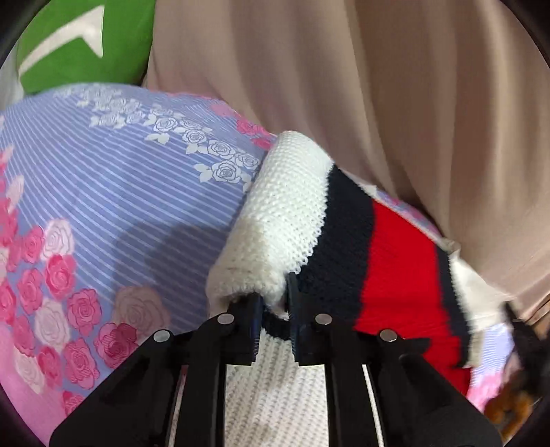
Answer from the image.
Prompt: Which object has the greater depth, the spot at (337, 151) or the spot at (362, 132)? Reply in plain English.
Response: That's the spot at (337, 151).

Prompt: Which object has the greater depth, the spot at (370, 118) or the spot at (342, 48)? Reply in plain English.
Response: That's the spot at (370, 118).

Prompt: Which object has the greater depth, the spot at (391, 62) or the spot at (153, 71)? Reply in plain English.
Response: That's the spot at (153, 71).

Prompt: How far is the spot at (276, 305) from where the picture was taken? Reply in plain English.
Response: About 10.7cm.

